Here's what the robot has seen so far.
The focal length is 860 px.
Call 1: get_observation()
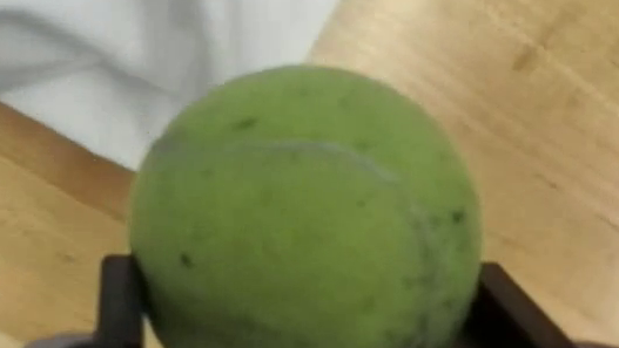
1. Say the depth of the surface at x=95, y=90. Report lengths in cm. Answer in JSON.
{"answer_cm": 24.4}
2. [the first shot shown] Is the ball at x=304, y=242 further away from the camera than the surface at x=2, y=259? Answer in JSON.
{"answer": false}
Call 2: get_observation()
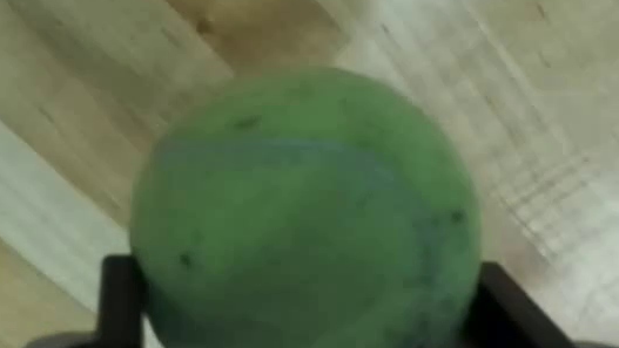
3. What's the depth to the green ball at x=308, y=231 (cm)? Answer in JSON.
{"answer_cm": 14.4}
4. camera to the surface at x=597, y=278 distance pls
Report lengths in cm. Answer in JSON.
{"answer_cm": 27.2}
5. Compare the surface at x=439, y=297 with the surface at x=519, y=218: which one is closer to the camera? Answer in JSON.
{"answer": "surface at x=439, y=297"}
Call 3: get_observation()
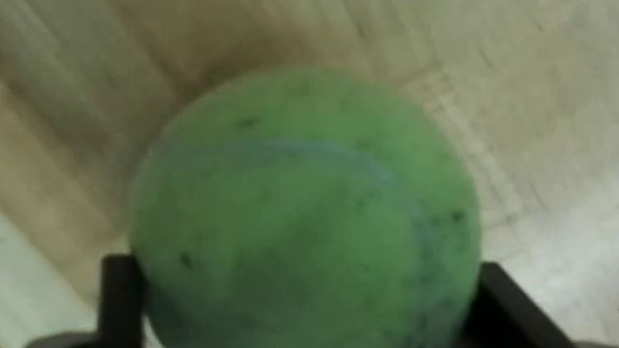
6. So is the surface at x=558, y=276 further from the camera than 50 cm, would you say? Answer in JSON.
{"answer": false}
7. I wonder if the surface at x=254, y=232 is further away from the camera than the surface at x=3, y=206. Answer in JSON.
{"answer": false}
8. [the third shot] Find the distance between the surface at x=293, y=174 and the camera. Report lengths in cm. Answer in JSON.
{"answer_cm": 14.7}
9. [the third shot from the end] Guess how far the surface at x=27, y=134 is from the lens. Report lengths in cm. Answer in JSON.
{"answer_cm": 25.6}
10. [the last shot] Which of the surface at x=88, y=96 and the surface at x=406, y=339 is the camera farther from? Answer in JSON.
{"answer": "surface at x=88, y=96"}
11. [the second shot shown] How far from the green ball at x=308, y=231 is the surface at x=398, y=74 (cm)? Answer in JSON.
{"answer_cm": 9.9}
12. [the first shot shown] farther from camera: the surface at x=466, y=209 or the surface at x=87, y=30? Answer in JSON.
{"answer": "surface at x=87, y=30"}
